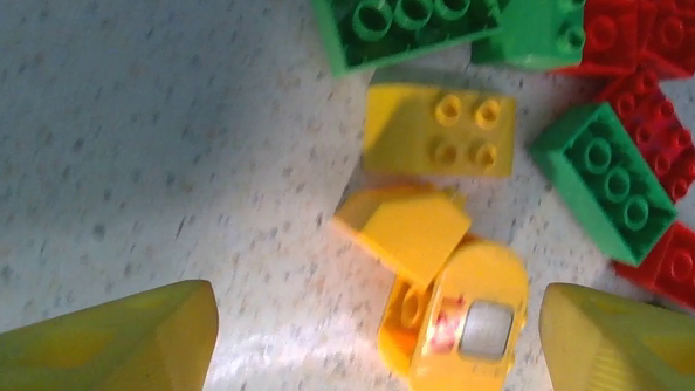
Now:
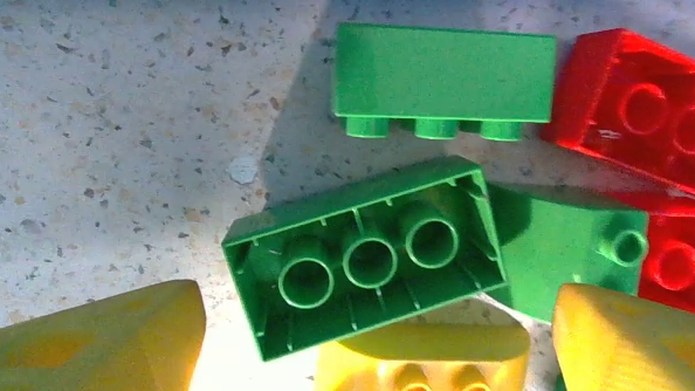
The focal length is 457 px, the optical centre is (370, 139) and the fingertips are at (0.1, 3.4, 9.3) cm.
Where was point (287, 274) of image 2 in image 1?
[360, 10]
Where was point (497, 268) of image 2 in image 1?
[496, 16]
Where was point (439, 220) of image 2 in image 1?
out of view
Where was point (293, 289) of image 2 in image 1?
[363, 24]
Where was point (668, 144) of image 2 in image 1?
out of view
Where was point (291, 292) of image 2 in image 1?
[363, 24]
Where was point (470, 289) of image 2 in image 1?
[480, 30]
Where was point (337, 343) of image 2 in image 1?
[387, 83]
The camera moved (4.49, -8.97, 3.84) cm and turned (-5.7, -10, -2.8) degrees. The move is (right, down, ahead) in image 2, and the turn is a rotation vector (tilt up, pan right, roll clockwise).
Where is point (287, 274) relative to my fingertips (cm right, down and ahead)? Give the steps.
Match in image 1: (360, 10)
Lens distortion: small
Corrected for the turn = (360, 10) rotated by (5.7, 10, 2.8) degrees = (449, -41)
Shift in y = -41 - 274 = -315 px
Pixels from centre = -41 - 139 = -180 px
Depth = (focal length * move down - pixels from centre * move ahead) / shift = (457 * (-8.97) - (-180) * 3.84) / (-315) = (-4099.29 - (-691.2)) / (-315) = -3408.09 / (-315) = 10.8 cm
Right of the camera = (x - centre x) * depth / focal length = (287 - 370) * 10.8 / 457 = -2.0 cm
Down from the camera = (y - centre y) * depth / focal length = (274 - 139) * 10.8 / 457 = 3.2 cm
From the fingertips = (right, down, depth) - fingertips = (-2.0, 3.2, 10.8) - (0.1, 3.4, 9.3) = (-2.1, -0.2, 1.5) cm
Would the fingertips close on that exact spot? maybe
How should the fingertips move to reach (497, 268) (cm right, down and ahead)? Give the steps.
Match in image 1: (496, 16)
Lens distortion: small
Corrected for the turn = (496, 16) rotated by (5.7, 10, 2.8) degrees = (601, -36)
Shift in y = -36 - 268 = -304 px
Pixels from centre = -36 - 139 = -175 px
Depth = (focal length * move down - pixels from centre * move ahead) / shift = (457 * (-8.97) - (-175) * 3.84) / (-304) = (-4099.29 - (-672)) / (-304) = -3427.29 / (-304) = 11.3 cm
Right of the camera = (x - centre x) * depth / focal length = (497 - 370) * 11.3 / 457 = 3.1 cm
Down from the camera = (y - centre y) * depth / focal length = (268 - 139) * 11.3 / 457 = 3.2 cm
From the fingertips = (right, down, depth) - fingertips = (3.1, 3.2, 11.3) - (0.1, 3.4, 9.3) = (3.0, -0.2, 2.0) cm
Would the fingertips close on that exact spot? no
